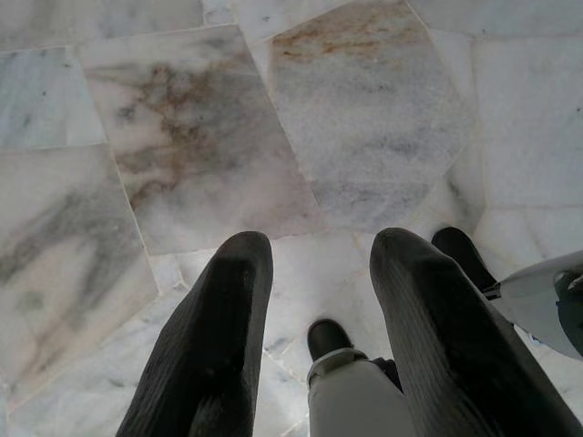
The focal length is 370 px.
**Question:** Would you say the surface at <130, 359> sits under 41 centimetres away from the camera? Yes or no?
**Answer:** No

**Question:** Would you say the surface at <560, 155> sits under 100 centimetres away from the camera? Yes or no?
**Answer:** Yes

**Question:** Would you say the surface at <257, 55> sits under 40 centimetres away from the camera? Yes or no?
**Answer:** No

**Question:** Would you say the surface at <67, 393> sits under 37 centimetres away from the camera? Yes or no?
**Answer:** No

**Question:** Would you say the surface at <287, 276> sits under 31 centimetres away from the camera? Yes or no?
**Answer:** No

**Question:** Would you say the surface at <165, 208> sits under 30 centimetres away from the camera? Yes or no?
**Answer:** No

